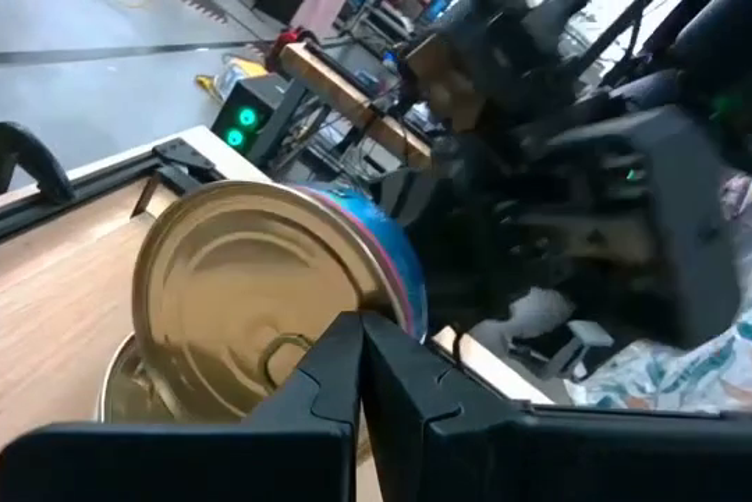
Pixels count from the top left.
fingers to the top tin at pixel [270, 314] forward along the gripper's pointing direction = 1.4 cm
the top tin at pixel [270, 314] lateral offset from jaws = left by 2.4 cm
